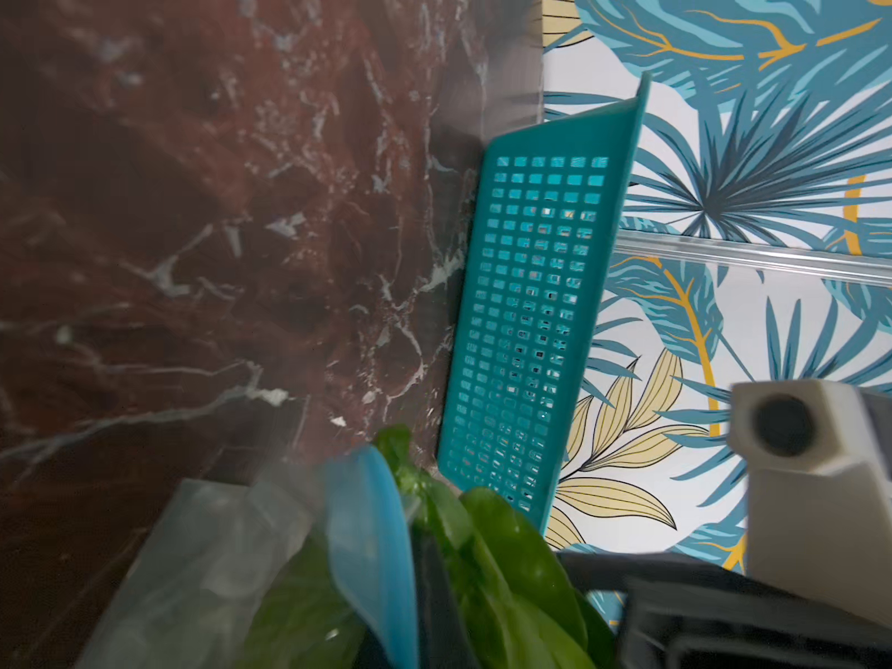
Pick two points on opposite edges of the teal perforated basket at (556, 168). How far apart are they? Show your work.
Physical span: about 10.2 cm
Edge pixels: (466, 273), (598, 304)
Apparent span = sqrt((598 - 466)^2 + (304 - 273)^2) = 136 px
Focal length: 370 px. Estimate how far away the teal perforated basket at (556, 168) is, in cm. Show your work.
Depth = focal length * physical span / apparent span = 370 * 10.2 / 136 = 27.7 cm
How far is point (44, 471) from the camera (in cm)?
7.8
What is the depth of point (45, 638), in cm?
8.5
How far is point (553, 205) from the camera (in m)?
0.260
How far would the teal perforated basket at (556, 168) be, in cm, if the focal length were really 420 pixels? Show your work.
Depth = focal length * physical span / apparent span = 420 * 10.2 / 136 = 31.5 cm
